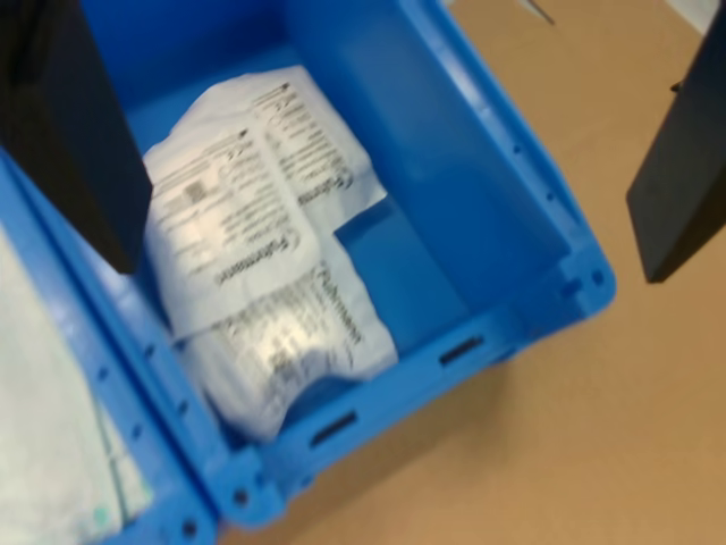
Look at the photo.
**Tell me the distance from the viewpoint to pixel <351, 479>. Answer in cm. Digits only.**
30.8

**Does pixel <385, 80> sit beyond the 20 centimetres mark from the camera? Answer yes or no.**
yes

**Determine whether pixel <227, 491> is positioned at a distance of less than 9.2 centimetres from the camera. Answer yes or no.**
no

**Distance of pixel <391, 219> from the lens, in cm? Digits only.**
35.4

